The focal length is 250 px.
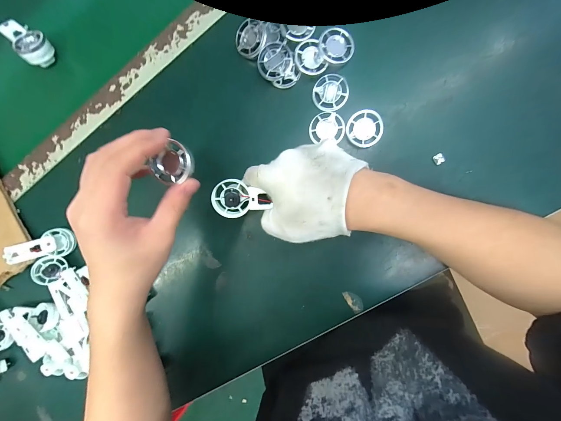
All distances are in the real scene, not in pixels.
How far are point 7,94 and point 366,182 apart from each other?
59.4 centimetres

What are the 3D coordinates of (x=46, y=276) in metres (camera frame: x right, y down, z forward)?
(-0.339, 0.095, 0.362)

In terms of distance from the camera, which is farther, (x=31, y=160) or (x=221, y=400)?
(x=221, y=400)

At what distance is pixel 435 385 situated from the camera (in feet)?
0.888

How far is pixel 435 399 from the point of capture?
0.255 m

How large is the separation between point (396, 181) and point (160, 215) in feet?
0.677

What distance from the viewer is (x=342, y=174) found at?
216 millimetres

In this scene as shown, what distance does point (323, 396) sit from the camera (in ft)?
1.063

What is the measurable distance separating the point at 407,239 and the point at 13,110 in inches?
25.25

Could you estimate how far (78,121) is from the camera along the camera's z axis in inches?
14.07

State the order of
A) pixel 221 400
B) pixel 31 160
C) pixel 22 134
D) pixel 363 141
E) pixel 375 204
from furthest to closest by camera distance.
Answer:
pixel 221 400
pixel 22 134
pixel 31 160
pixel 363 141
pixel 375 204

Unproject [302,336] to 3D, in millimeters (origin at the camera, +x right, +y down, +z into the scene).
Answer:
(28, 161, 321)

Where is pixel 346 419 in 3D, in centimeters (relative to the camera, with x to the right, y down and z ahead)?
(7.5, 23.9, 28.7)

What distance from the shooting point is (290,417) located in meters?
0.307

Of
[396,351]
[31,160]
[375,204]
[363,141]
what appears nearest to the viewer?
[375,204]

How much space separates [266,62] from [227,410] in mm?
1458

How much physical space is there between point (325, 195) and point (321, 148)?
5.4 centimetres

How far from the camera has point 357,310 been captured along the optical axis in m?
0.308

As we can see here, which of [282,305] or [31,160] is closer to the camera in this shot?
[282,305]

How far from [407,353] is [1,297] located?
24.98 inches

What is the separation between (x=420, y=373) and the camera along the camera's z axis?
0.944 feet

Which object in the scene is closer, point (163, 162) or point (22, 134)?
point (163, 162)

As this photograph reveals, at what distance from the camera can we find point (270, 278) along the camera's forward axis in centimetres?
33.5
